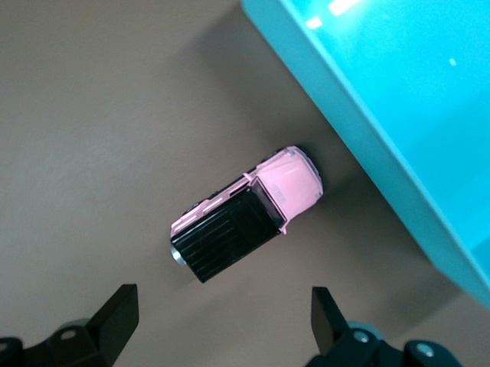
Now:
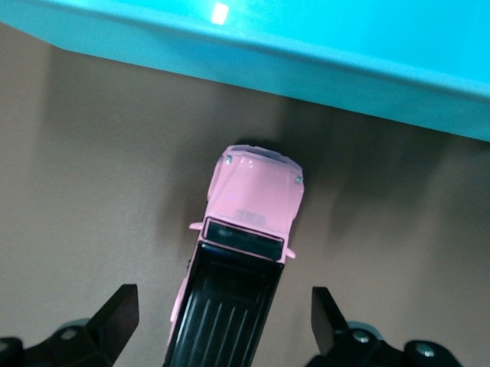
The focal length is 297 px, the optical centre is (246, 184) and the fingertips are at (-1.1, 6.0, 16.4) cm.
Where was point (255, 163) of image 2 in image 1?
[304, 168]
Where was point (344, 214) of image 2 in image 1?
[320, 233]
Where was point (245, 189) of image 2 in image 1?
[287, 178]
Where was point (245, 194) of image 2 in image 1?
[285, 180]
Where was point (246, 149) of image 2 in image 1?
[303, 156]
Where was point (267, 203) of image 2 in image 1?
[292, 194]
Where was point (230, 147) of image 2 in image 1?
[295, 147]
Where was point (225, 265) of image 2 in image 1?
[252, 209]
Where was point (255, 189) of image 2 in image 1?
[292, 182]
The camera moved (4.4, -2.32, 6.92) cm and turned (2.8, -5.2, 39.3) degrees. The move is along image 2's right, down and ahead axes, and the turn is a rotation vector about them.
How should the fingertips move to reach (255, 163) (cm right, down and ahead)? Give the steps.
Match in image 1: (304, 168)
Lens distortion: small
Without the rotation = (304, 168) rotated by (-2.8, 5.2, -39.3) degrees = (311, 139)
Shift in x = 311 - 255 = 56 px
Pixels from centre = 311 - 246 = 65 px
Depth = (focal length * move right - pixels from centre * move ahead) / shift = (297 * 4.4 - 65 * 6.92) / 56 = (1306.8 - 449.8) / 56 = 857 / 56 = 15.3 cm
Right of the camera = (x - centre x) * depth / focal length = (255 - 246) * 15.3 / 297 = 0.5 cm
Down from the camera = (y - centre y) * depth / focal length = (163 - 184) * 15.3 / 297 = -1.1 cm
Offset = (right, down, depth) - fingertips = (0.5, -1.1, 15.3) - (-1.1, 6.0, 16.4) = (1.6, -7.1, -1.1) cm
Between the fingers? no
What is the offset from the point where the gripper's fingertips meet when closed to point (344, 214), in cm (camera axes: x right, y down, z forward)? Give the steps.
Match in image 1: (320, 233)
Lens distortion: small
Without the rotation = (320, 233) rotated by (-2.8, 5.2, -39.3) degrees = (368, 179)
Shift in y = 179 - 214 = -35 px
Pixels from centre = 179 - 184 = -5 px
Depth = (focal length * move down - pixels from centre * move ahead) / shift = (297 * (-2.32) - (-5) * 6.92) / (-35) = (-689.04 - (-34.6)) / (-35) = -654.44 / (-35) = 18.7 cm
Right of the camera = (x - centre x) * depth / focal length = (344 - 246) * 18.7 / 297 = 6.2 cm
Down from the camera = (y - centre y) * depth / focal length = (214 - 184) * 18.7 / 297 = 1.9 cm
Offset = (right, down, depth) - fingertips = (6.2, 1.9, 18.7) - (-1.1, 6.0, 16.4) = (7.3, -4.1, 2.3) cm
Between the fingers? no
